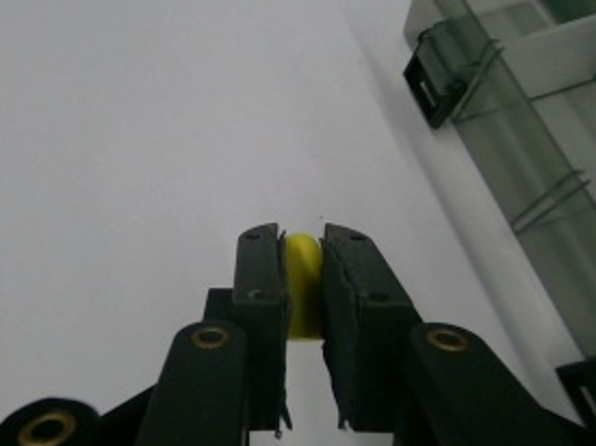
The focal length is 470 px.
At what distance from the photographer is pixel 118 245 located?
0.168 m

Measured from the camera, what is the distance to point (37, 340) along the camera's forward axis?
0.154 metres

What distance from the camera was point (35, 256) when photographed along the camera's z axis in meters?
0.165

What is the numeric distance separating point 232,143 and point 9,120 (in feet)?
0.315

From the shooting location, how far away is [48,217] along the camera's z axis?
171 mm

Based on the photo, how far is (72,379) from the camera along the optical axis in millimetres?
150

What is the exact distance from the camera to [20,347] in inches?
6.03

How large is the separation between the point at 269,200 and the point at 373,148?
46mm

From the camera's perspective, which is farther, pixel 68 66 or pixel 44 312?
pixel 68 66

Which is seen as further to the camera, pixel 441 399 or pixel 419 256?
pixel 419 256

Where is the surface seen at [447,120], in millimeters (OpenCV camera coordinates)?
(58, -41, 192)

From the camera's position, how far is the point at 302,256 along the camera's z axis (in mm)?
96

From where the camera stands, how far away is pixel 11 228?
0.169 m

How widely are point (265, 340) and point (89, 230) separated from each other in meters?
0.122

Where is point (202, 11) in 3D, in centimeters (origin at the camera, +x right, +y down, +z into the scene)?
(-4.3, -9.6, 21.1)

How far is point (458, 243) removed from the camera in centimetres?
17.2

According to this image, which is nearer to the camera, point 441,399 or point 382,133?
point 441,399

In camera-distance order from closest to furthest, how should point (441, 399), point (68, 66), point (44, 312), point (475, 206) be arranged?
point (441, 399) < point (44, 312) < point (475, 206) < point (68, 66)

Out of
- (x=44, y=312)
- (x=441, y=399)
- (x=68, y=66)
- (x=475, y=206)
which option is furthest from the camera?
(x=68, y=66)

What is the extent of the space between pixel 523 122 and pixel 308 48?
0.096 m

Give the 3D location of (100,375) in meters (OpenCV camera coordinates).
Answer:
(-0.066, 0.051, 0.151)

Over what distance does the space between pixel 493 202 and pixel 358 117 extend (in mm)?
59
